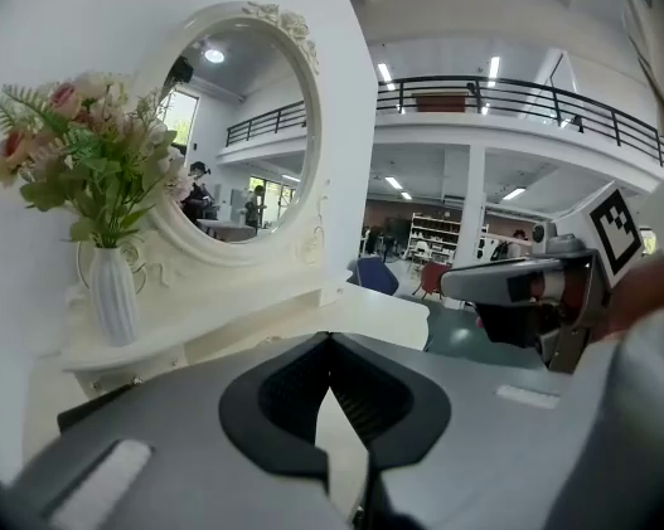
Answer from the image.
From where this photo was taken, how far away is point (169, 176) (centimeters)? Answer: Approximately 19.4 centimeters
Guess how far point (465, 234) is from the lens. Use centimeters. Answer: Approximately 231.4 centimeters
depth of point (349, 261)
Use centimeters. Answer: Approximately 110.9 centimeters
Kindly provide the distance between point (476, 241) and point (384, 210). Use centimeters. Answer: Approximately 300.3 centimeters
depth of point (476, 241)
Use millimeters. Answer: Approximately 2288 millimeters
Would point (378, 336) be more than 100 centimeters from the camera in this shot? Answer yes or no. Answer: No
